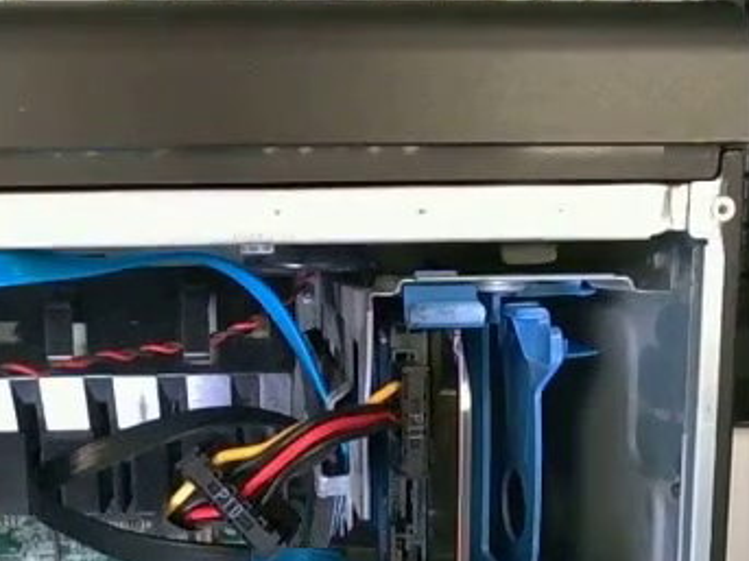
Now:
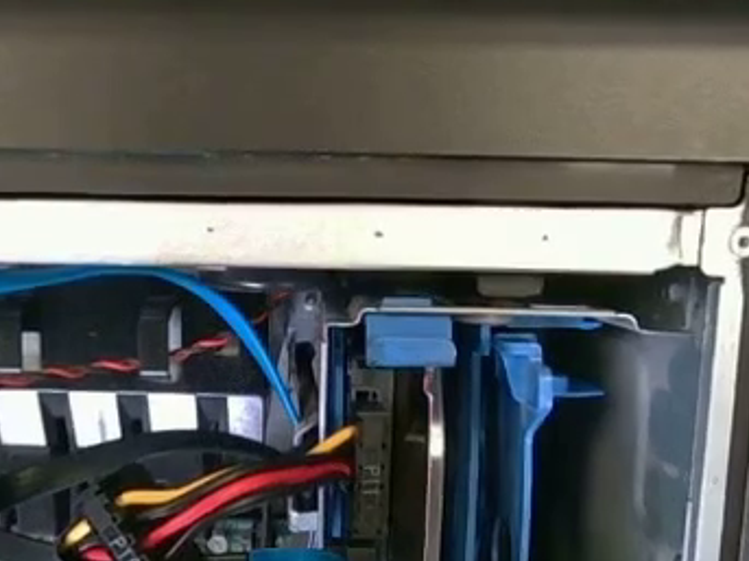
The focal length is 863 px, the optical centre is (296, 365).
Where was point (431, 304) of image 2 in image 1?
[458, 274]
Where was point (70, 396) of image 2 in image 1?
[114, 380]
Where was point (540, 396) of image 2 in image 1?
[552, 352]
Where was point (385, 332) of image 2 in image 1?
[423, 299]
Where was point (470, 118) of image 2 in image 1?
[495, 111]
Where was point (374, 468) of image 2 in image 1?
[418, 416]
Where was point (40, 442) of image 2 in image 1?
[84, 426]
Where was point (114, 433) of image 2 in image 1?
[154, 413]
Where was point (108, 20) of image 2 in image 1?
[183, 34]
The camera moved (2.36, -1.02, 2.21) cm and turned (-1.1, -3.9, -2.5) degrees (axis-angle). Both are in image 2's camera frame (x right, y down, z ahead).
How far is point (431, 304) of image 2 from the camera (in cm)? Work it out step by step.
In image 1: (458, 274)
Lens distortion: small
Corrected for the turn = (458, 274) rotated by (1.1, 3.9, 2.5) degrees = (524, 264)
Shift in x = 524 - 431 = 93 px
Pixels from centre = 524 - 296 = 228 px
Depth = (focal length × move right - pixels from centre × move ahead) / shift = (863 × 2.36 - 228 × 2.21) / 93 = (2036.68 - 503.88) / 93 = 1532.8 / 93 = 16.5 cm
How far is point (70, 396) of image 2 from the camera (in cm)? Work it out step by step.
In image 1: (114, 380)
Lens distortion: small
Corrected for the turn = (114, 380) rotated by (1.1, 3.9, 2.5) degrees = (174, 357)
Shift in x = 174 - 70 = 104 px
Pixels from centre = 174 - 296 = -122 px
Depth = (focal length × move right - pixels from centre × move ahead) / shift = (863 × 2.36 - (-122) × 2.21) / 104 = (2036.68 - (-269.62)) / 104 = 2306.3 / 104 = 22.2 cm
